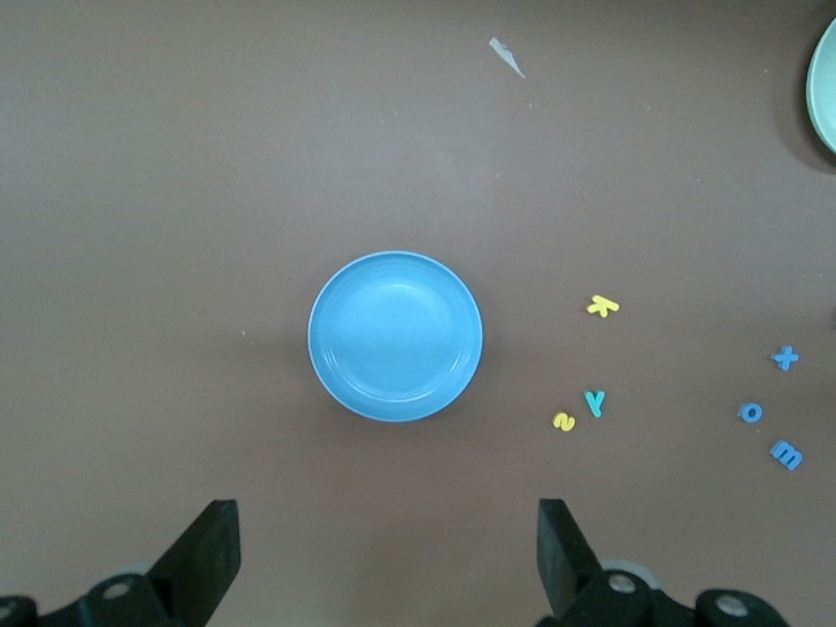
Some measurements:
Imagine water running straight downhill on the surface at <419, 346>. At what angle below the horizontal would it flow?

approximately 1 deg

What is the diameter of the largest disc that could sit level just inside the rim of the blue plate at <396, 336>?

approximately 185 mm

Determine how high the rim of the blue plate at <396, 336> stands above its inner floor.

approximately 20 mm

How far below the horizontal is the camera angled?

approximately 82 deg

